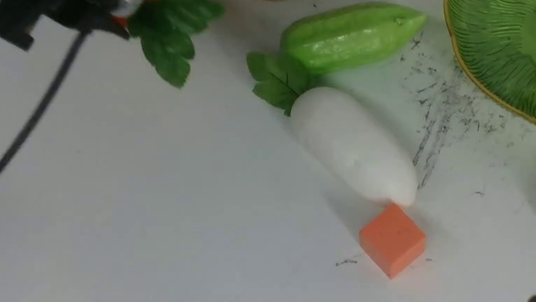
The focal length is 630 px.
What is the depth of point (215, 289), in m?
0.49
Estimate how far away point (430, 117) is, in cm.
54.6
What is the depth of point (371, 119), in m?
0.50
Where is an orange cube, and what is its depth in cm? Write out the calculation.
Position in the image: (393, 237)
Edges: (374, 219), (411, 261)
Size in the image = sqrt((411 - 374)^2 + (261 - 219)^2) = 56 px
Physical size ≈ 4.2 cm
Depth = focal length * physical size / size in the image = 630 * 4.2 / 56 = 47.2 cm
